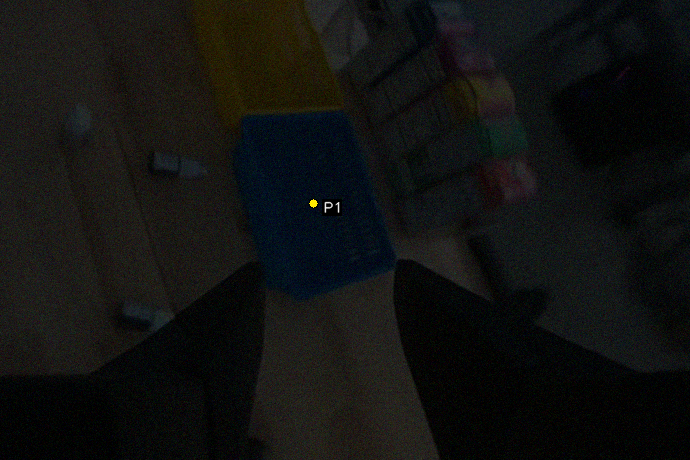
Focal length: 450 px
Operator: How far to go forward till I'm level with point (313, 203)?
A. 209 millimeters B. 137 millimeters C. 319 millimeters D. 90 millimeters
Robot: C
